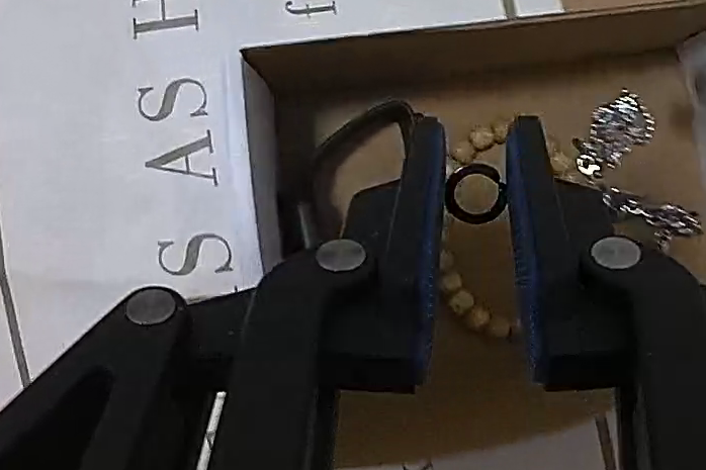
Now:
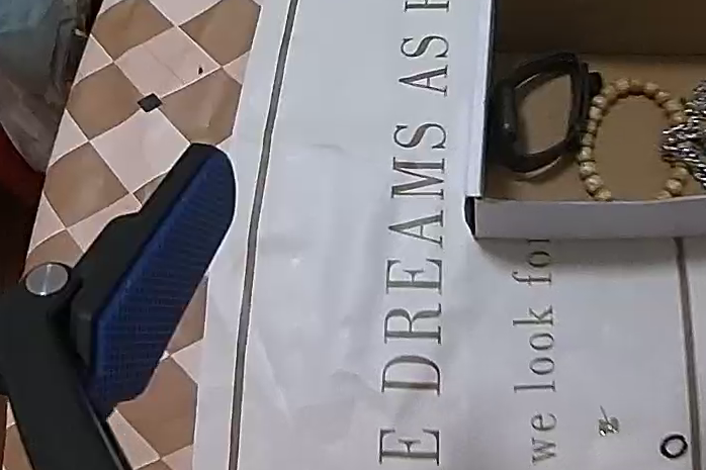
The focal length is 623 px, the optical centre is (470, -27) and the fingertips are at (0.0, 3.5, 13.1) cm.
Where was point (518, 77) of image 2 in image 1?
[319, 157]
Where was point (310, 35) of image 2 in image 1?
[12, 99]
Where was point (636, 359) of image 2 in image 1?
out of view
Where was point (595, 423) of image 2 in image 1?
out of view
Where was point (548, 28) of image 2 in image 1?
[356, 72]
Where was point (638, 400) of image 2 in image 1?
out of view
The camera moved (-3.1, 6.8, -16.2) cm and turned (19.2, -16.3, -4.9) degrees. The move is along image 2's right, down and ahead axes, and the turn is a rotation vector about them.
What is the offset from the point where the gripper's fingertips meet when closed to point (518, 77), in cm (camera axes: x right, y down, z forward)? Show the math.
Match in image 1: (319, 157)
Lens distortion: small
With the camera's turn undone = (319, 157) rotated by (-19.2, 16.3, 4.9) degrees = (464, 400)
Shift in y = 400 − 77 = 323 px
Pixels from centre = 400 − (-27) = 427 px
Depth = (focal length × move down − pixels from centre × move ahead) ÷ shift = (623 × 6.8 − 427 × (-16.2)) ÷ 323 = (4236.4 − (-6917.4)) ÷ 323 = 11153.8 ÷ 323 = 34.5 cm
Right of the camera = (x − centre x) × depth ÷ focal length = (518 − 470) × 34.5 ÷ 623 = 2.7 cm
Down from the camera = (y − centre y) × depth ÷ focal length = (77 − (-27)) × 34.5 ÷ 623 = 5.8 cm
Offset = (right, down, depth) − fingertips = (2.7, 5.8, 34.5) − (0.0, 3.5, 13.1) = (2.7, 2.3, 21.4) cm
Is that point where the fingertips would close? no
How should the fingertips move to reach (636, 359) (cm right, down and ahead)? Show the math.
Match in image 1: out of view, so can't triangulate
Depth by eye ≈ 25.3 cm
Right of the camera ≈ 8.1 cm
Down from the camera ≈ 18.8 cm
Offset = (right, down, depth) − fingertips = (8.1, 18.8, 25.3) − (0.0, 3.5, 13.1) = (8.1, 15.3, 12.2) cm
Is that point where the fingertips would close? no
